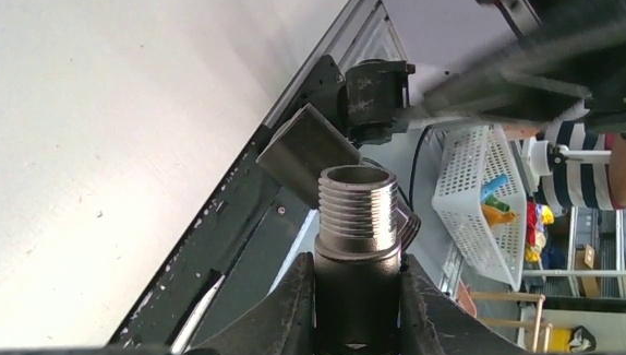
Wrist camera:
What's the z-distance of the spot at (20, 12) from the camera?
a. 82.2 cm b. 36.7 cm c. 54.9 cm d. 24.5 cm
b
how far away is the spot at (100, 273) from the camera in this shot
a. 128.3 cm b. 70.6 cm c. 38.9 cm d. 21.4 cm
c
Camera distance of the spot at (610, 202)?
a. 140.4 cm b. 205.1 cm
a
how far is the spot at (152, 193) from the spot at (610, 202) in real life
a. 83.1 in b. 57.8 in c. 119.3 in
b
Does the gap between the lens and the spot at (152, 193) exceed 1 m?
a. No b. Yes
a
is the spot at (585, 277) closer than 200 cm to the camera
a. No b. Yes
a
